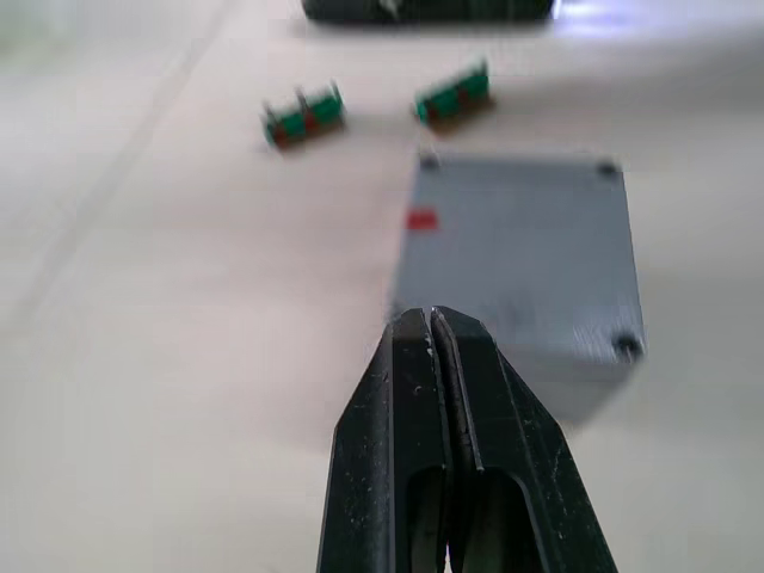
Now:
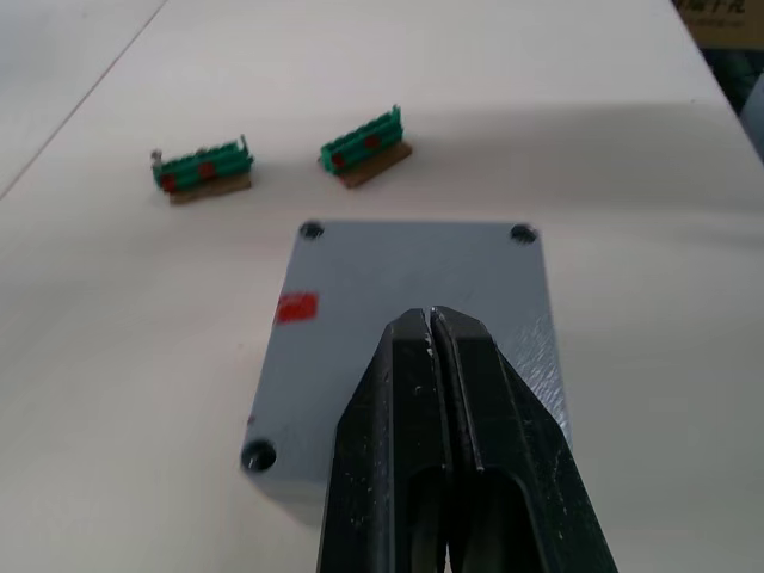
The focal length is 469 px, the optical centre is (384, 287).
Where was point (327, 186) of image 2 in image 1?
[419, 135]
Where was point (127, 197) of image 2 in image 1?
[238, 144]
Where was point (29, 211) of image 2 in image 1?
[155, 157]
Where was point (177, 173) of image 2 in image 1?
[283, 121]
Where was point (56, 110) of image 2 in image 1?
[165, 67]
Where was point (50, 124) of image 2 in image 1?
[162, 80]
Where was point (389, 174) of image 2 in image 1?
[477, 124]
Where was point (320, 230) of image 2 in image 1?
[437, 165]
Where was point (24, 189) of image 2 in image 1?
[148, 138]
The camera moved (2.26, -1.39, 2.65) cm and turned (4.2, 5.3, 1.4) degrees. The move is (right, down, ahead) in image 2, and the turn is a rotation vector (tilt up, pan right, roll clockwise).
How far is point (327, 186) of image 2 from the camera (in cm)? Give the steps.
Match in image 1: (419, 135)
Lens distortion: small
Without the rotation = (419, 135) rotated by (-4.2, -5.3, -1.4) degrees = (372, 172)
Parallax in x = 372 − 327 = 45 px
Pixels from centre = 372 − 384 = -12 px
Depth = (focal length × move right − pixels from centre × move ahead) / parallax = (469 × 2.26 − (-12) × 2.65) / 45 = (1059.94 − (-31.8)) / 45 = 1091.74 / 45 = 24.3 cm
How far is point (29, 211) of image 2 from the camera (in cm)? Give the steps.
Match in image 1: (155, 157)
Lens distortion: too large to triangulate
Depth by eye ≈ 23.8 cm
